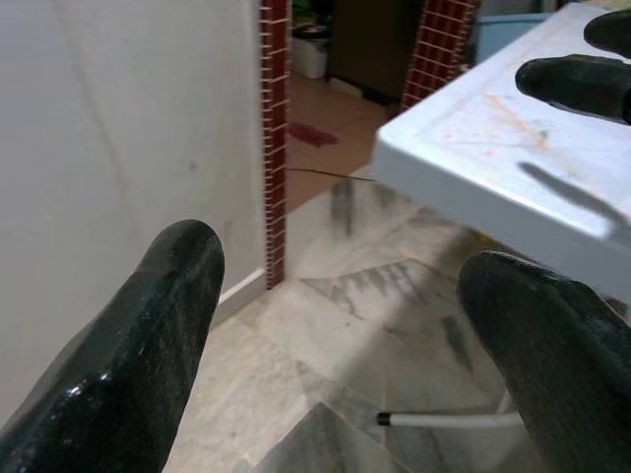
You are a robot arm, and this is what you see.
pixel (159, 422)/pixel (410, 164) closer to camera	pixel (159, 422)
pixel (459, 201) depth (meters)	0.32
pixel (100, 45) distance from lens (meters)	0.51
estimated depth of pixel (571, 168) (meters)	0.34
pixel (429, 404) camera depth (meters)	0.90
